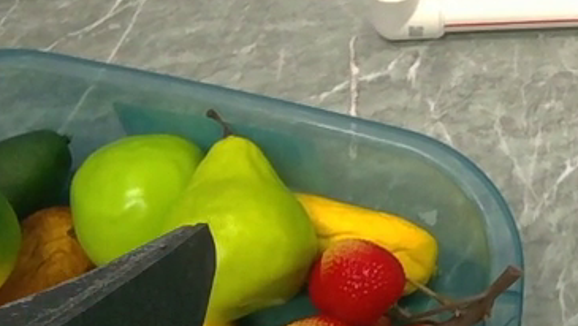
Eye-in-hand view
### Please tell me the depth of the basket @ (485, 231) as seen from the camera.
About 31.5 centimeters.

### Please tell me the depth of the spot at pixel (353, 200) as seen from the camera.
About 38.6 centimeters.

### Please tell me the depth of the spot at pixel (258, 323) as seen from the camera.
About 36.8 centimeters.

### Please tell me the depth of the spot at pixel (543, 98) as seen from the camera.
About 44.4 centimeters.

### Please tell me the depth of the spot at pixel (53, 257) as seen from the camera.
About 39.3 centimeters.

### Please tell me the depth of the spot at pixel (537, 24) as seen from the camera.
About 46.6 centimeters.

